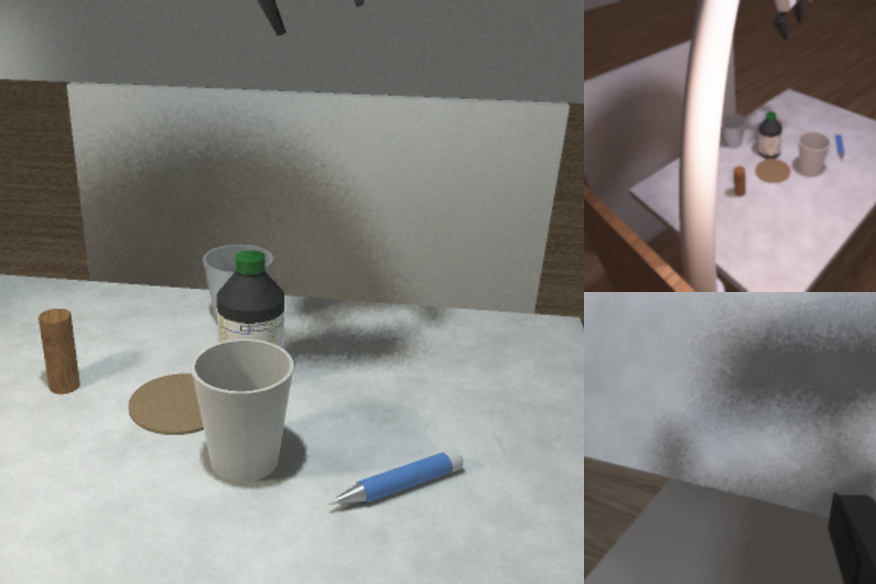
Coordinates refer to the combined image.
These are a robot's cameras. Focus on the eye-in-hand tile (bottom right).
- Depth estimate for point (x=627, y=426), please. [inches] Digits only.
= 22
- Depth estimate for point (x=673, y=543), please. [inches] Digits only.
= 41
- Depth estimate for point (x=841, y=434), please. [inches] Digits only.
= 20
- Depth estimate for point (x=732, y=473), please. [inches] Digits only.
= 22
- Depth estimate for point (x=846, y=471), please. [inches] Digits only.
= 21
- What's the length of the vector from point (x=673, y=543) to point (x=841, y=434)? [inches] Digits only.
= 22
